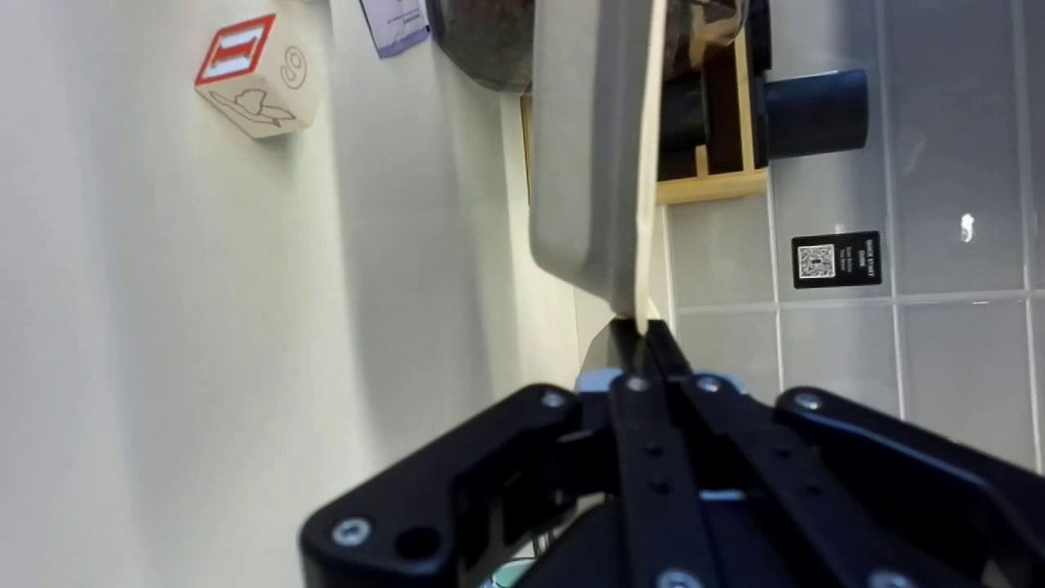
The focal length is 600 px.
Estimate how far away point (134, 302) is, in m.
0.185
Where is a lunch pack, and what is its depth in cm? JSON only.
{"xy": [584, 164], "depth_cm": 16.1}
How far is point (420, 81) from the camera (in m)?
0.362
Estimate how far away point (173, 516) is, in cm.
19.3
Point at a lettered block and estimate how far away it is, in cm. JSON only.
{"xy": [258, 78], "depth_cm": 20.6}
